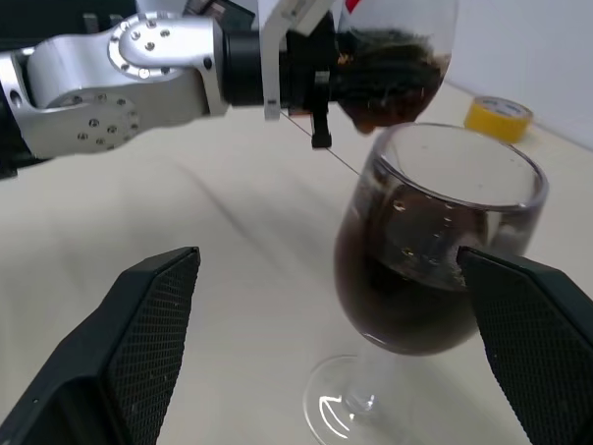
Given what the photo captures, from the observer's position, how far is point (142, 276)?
0.076 meters

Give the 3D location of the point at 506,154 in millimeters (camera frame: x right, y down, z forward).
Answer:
(90, -29, 166)

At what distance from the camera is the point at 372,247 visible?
0.491ft

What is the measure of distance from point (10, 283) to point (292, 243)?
0.743 ft

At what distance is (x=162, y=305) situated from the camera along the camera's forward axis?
7.7cm

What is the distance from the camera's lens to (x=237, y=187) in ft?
1.365

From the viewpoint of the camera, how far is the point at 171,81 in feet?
0.747

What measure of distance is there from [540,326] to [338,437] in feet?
0.636

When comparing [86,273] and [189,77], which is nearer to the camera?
[189,77]

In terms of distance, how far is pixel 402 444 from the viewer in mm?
232

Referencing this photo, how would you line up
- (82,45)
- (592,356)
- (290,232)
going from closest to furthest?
1. (592,356)
2. (82,45)
3. (290,232)

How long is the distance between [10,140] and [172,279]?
0.697 feet

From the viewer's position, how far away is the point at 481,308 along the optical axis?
0.094 metres

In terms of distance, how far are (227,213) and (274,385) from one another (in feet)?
0.595

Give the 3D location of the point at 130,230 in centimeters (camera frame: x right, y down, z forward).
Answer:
(-15.0, 0.7, 34.5)

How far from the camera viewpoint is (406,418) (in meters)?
0.244

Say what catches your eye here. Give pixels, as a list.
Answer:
- dark drink (399, 296)

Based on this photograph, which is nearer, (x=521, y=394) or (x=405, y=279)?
(x=521, y=394)
